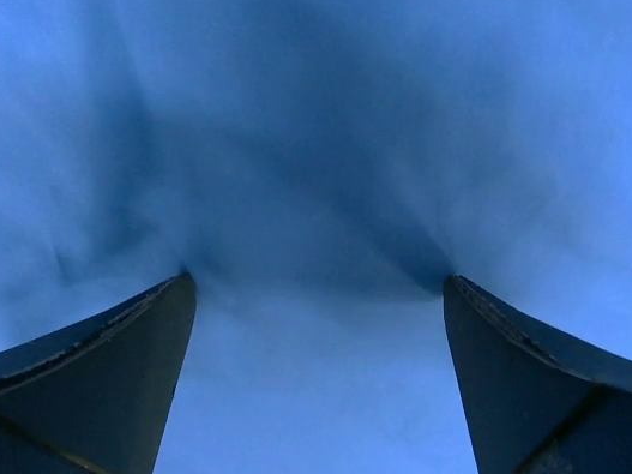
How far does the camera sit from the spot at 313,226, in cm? ~14.1 cm
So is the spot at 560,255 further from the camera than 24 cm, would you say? no
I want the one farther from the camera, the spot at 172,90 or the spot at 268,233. the spot at 268,233
